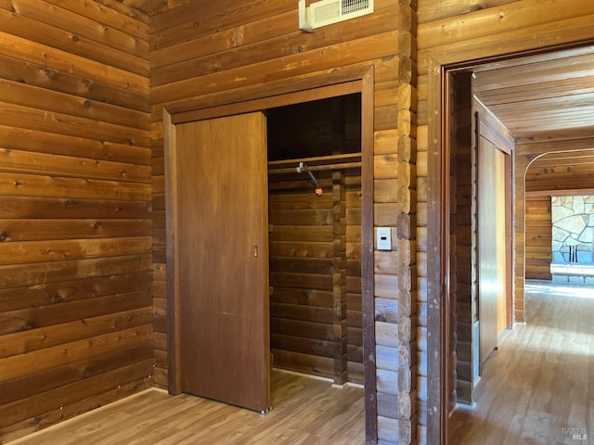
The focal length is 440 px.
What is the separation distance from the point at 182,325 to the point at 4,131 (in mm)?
1666

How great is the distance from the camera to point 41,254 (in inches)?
104

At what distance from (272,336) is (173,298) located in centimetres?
106

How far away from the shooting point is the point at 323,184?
11.6ft

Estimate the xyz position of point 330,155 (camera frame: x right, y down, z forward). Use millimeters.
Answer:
(269, -534, 3484)

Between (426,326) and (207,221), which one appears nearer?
(426,326)

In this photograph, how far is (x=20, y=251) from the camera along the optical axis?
255 cm

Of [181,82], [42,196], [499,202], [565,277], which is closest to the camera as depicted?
[42,196]

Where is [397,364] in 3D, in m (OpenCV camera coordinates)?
(0.53, 0.75, 2.31)

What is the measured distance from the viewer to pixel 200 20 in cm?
301

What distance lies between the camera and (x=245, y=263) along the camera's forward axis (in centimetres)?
289

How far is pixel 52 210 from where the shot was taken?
8.86 feet

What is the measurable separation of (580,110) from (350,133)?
2.55 metres

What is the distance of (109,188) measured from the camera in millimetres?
3020

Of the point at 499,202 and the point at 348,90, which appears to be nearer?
the point at 348,90

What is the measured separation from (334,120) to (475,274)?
162 centimetres

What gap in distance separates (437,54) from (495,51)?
0.28m

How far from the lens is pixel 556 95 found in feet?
12.3

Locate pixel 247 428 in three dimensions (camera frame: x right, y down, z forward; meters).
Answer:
(-0.30, 1.25, 2.66)

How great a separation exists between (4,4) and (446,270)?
286 centimetres

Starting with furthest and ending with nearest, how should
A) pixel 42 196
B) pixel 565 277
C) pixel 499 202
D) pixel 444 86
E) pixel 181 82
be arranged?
pixel 565 277 → pixel 499 202 → pixel 181 82 → pixel 42 196 → pixel 444 86

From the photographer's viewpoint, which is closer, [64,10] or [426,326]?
[426,326]

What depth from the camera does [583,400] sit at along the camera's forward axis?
310 cm
